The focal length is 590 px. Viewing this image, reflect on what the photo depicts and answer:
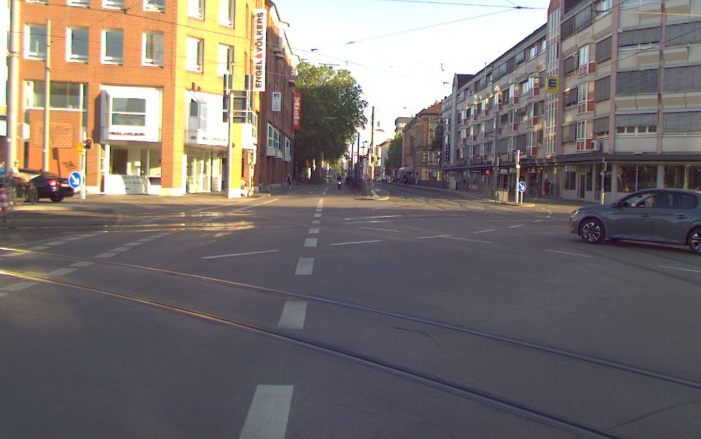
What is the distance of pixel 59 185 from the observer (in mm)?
26400

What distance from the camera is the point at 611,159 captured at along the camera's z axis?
1746 inches

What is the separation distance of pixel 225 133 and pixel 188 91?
3.44 meters

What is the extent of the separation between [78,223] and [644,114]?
39.0m

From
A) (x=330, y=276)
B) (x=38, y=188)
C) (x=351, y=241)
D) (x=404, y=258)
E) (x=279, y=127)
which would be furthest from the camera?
(x=279, y=127)

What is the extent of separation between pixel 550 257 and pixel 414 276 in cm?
369

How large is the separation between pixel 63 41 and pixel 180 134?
8.55 metres

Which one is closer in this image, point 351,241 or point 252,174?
point 351,241

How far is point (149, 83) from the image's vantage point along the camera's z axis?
3611cm

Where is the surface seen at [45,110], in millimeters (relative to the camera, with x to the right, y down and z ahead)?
(-17527, -6079, 34005)

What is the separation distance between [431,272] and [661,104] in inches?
1525

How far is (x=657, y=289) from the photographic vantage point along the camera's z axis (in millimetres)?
8032

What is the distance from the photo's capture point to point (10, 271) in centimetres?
826

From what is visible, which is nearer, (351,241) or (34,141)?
(351,241)

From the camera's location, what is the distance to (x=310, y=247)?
36.9 ft

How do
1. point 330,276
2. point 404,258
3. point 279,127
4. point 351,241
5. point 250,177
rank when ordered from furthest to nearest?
point 279,127
point 250,177
point 351,241
point 404,258
point 330,276

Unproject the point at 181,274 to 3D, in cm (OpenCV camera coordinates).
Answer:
(-238, 74, 840)

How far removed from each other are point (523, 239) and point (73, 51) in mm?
38245

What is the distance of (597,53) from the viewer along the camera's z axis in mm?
46603

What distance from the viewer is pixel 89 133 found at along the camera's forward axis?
3573 cm

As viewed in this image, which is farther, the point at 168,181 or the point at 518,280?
the point at 168,181

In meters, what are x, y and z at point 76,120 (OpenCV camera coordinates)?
(-16.50, -5.78, 35.64)

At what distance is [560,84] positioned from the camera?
52.8 meters
